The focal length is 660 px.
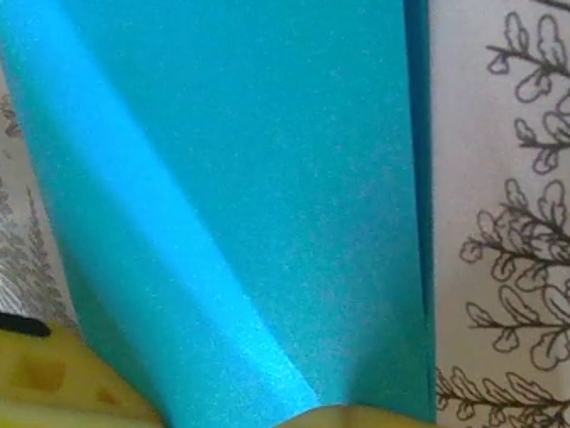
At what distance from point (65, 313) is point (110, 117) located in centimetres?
7.4

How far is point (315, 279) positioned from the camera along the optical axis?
87mm

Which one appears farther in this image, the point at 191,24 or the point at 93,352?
the point at 93,352

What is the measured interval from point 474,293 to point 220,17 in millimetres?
45

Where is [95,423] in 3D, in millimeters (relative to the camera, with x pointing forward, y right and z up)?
(136, -37, -41)

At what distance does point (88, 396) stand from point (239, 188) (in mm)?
74

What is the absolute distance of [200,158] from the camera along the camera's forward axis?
9.7 cm

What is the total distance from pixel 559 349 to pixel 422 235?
0.71 inches

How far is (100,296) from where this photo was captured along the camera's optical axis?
14.4cm

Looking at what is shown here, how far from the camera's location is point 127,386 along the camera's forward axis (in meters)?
0.149

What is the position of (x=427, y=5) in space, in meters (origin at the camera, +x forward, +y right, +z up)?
(0.060, 0.013, 0.019)

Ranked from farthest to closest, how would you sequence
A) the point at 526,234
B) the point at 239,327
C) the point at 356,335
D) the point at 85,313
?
1. the point at 85,313
2. the point at 239,327
3. the point at 356,335
4. the point at 526,234

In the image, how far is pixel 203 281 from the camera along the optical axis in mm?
110

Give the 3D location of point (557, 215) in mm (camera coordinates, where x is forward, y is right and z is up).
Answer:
(58, 25, 0)

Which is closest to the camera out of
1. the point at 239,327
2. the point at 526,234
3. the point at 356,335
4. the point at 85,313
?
the point at 526,234

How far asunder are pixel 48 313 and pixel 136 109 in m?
0.094

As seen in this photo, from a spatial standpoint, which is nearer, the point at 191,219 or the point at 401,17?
the point at 401,17

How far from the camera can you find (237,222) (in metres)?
0.096

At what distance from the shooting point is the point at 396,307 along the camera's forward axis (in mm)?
78

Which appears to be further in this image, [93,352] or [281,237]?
[93,352]

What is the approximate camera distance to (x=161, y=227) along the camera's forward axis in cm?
11.4

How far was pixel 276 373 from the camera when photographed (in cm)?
10.3
